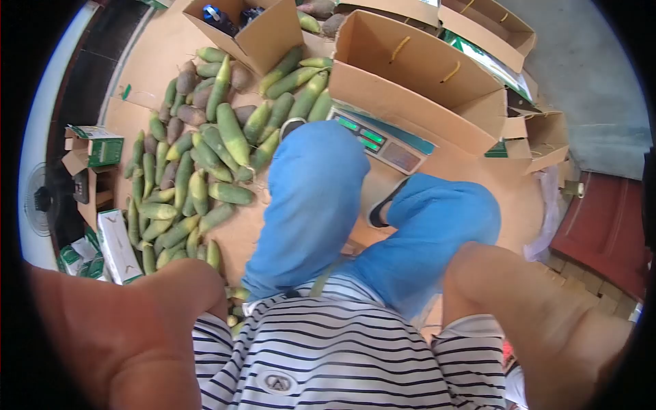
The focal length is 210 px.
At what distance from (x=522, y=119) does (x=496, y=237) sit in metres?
0.460

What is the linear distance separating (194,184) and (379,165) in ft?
2.135

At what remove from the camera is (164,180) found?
60.4cm

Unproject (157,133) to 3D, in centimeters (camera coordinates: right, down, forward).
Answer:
(-74.8, -27.6, 58.0)

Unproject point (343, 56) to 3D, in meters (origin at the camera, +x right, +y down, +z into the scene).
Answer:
(0.009, -0.381, 0.462)

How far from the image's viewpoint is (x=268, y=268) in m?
0.318

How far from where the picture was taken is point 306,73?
599mm

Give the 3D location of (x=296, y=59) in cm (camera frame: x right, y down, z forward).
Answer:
(-14.7, -48.0, 58.7)

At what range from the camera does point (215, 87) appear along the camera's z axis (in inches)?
21.37

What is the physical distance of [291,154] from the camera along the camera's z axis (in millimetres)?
227

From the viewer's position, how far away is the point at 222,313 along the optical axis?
0.213m

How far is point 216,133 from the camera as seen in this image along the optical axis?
0.543 m

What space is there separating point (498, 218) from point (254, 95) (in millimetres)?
791

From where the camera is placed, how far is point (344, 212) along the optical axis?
0.841 ft

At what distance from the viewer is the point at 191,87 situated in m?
0.563
